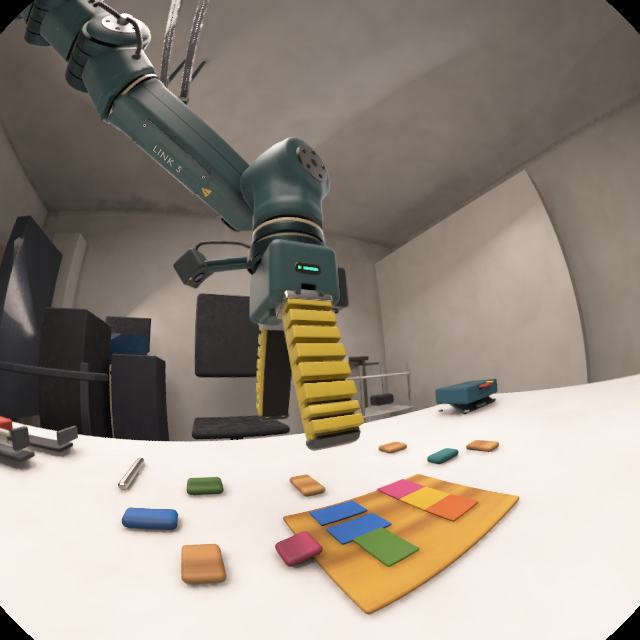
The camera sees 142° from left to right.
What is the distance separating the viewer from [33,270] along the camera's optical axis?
1229 mm

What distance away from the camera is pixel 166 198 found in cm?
242.4

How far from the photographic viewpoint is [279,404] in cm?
23.1

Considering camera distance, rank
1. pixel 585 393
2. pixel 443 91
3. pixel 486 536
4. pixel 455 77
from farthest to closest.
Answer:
pixel 443 91, pixel 455 77, pixel 585 393, pixel 486 536

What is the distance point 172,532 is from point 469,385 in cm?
80.0

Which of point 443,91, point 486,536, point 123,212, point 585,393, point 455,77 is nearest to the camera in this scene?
point 486,536

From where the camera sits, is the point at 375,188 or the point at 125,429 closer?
the point at 125,429

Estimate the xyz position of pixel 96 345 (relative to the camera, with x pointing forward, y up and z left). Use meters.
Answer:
(1.341, -0.180, 1.578)

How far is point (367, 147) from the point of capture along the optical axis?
2.055m

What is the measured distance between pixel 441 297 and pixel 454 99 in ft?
6.731

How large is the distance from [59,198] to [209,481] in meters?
3.781

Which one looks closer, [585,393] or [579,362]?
[585,393]

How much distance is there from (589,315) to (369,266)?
3.044 metres

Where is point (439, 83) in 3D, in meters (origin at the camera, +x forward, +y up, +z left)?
(1.259, 1.849, -0.934)

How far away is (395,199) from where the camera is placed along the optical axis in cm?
286.5

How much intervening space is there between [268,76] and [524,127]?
2.372m

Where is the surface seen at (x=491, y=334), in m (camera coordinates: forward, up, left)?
(2.076, -0.137, -1.624)

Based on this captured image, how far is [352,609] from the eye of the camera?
8.7 cm

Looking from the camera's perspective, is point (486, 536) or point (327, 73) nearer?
point (486, 536)

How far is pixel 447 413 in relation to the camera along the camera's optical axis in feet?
2.391

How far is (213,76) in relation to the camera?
1.164 meters

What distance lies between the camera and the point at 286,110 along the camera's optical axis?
160.4 centimetres

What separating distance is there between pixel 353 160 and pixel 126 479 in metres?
2.763
